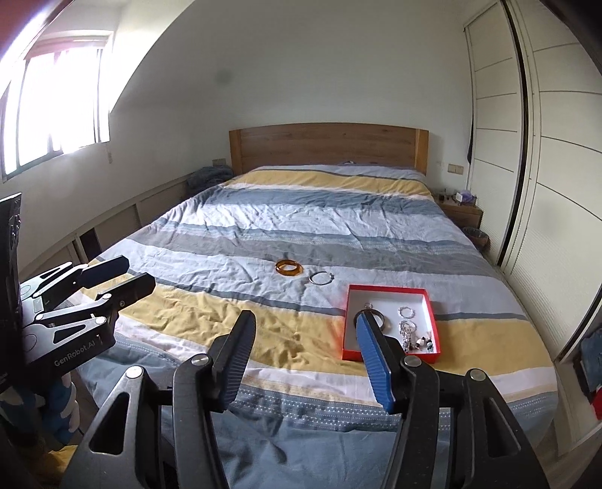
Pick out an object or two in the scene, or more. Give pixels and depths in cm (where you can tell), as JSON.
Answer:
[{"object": "window", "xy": [56, 105]}, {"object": "red box", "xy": [387, 288], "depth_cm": 56.1}, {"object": "silver hoop", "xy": [321, 277]}, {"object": "nightstand", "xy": [461, 210], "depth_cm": 157.9}, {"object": "amber bangle", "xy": [288, 267]}]

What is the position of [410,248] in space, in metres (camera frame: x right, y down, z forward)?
(0.392, -0.028, 0.809)

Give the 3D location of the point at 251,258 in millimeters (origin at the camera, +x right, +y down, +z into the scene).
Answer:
(-183, 8, 769)

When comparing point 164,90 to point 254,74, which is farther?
point 254,74

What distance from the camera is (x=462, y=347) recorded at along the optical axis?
402 millimetres

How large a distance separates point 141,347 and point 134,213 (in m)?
1.607

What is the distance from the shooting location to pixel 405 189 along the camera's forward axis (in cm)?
150.4

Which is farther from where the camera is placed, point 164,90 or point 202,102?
point 202,102

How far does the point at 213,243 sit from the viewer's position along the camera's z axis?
0.883 meters

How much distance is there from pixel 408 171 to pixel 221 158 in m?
1.815

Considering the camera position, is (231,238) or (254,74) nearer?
(231,238)

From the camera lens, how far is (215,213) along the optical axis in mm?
1193

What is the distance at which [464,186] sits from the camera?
181.1 cm

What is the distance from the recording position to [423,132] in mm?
1615

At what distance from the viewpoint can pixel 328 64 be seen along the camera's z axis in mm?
1549

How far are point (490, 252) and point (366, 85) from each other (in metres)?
1.750

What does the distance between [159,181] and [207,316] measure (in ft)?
5.889

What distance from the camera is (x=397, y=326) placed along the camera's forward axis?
1.609 feet
